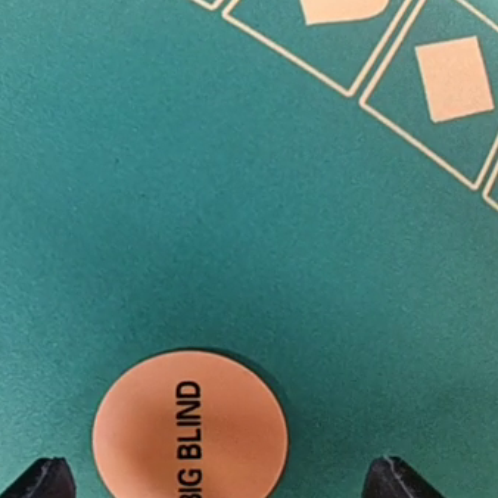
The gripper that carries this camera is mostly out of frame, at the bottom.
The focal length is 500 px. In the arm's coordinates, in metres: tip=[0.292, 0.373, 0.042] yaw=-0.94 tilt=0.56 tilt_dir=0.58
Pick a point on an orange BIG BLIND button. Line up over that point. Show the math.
Orange BIG BLIND button: pixel (189, 433)
Going straight down, the gripper lands at: (215, 455)
Offset right in the image ≈ -0.007 m
Offset up in the image ≈ 0.006 m
Image right, in the arm's axes = (cos(yaw), sin(yaw)) = (cos(-0.94), sin(-0.94)) = (0.590, -0.808)
Image up, in the arm's axes = (-sin(yaw), cos(yaw)) = (0.808, 0.590)
Move = offset right * image right + offset up * image up = -0.007 * (0.590, -0.808) + 0.006 * (0.808, 0.590) = (0.001, 0.009) m
Goal = tip + move = (0.292, 0.373) + (0.001, 0.009) = (0.293, 0.382) m
Distance to move = sqrt(0.001^2 + 0.009^2) = 0.009 m
Lined up before the move (within 0.02 m)? 0.009 < 0.02, so yes
